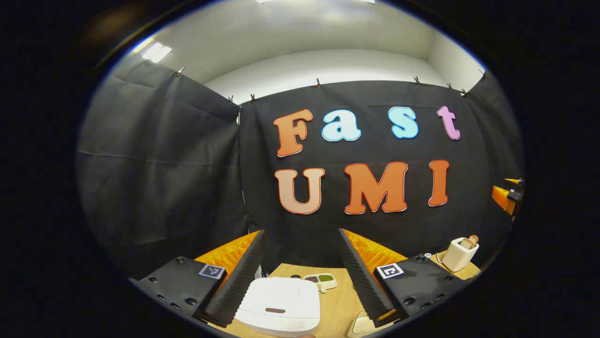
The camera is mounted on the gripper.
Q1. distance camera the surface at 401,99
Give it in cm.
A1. 68.3 centimeters

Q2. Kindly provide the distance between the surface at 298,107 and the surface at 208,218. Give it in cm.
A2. 100.0 centimeters

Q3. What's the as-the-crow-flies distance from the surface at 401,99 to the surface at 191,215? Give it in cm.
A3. 143.6 centimeters

